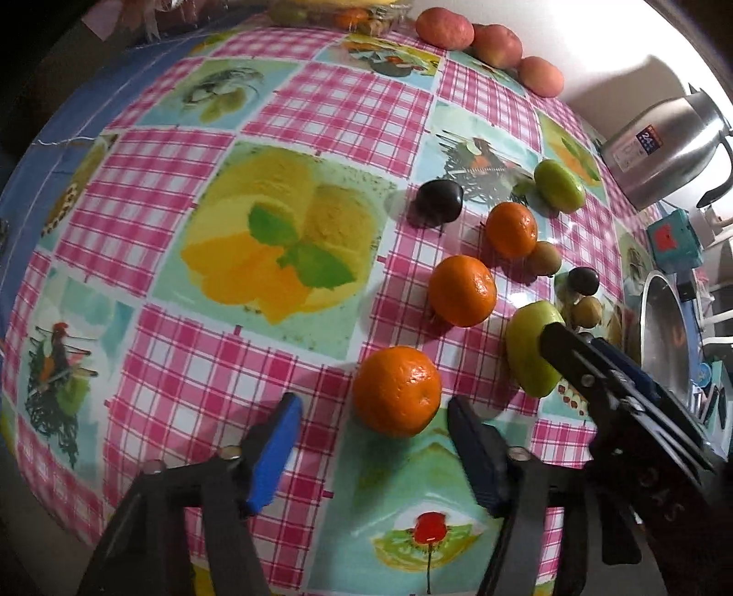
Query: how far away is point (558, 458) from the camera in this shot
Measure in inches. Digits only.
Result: 5.9
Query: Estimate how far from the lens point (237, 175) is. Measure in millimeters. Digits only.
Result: 139
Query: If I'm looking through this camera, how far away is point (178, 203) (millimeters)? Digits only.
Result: 128
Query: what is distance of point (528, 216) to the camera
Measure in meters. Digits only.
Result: 0.142
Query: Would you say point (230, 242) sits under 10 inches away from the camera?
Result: Yep.
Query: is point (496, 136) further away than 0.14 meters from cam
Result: Yep.
